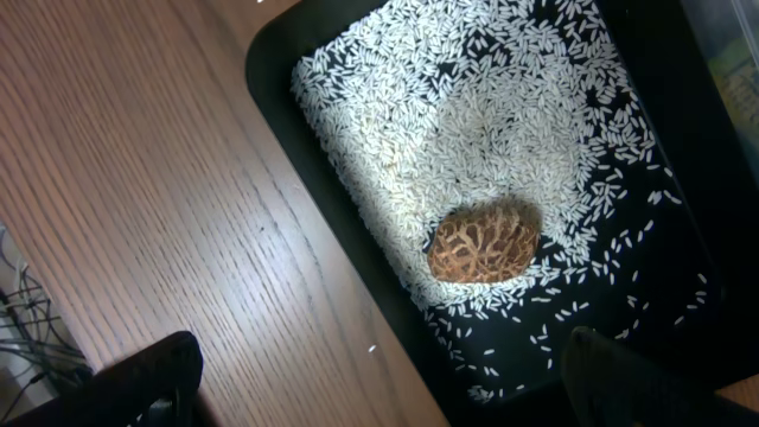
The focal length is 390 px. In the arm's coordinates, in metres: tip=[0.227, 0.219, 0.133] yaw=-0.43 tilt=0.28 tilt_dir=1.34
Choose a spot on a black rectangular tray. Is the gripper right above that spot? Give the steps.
Black rectangular tray: at (709, 351)
Going straight down, the gripper lands at: (394, 229)
Offset right in the picture ≈ 0.185 m
Offset up in the picture ≈ -0.066 m
Picture right, in the arm's axes = (cos(yaw), sin(yaw)) = (cos(-0.43), sin(-0.43)) = (0.909, -0.417)
Picture up, in the arm's axes = (-sin(yaw), cos(yaw)) = (0.417, 0.909)
Move = offset right * picture right + offset up * picture up = 0.185 * (0.909, -0.417) + (-0.066) * (0.417, 0.909) = (0.141, -0.137) m
New position = tip + move = (0.227, 0.219) + (0.141, -0.137) = (0.368, 0.082) m
Distance to move = sqrt(0.141^2 + (-0.137)^2) = 0.197 m
Lined up (within 0.02 m)? 0.197 >= 0.02, so no
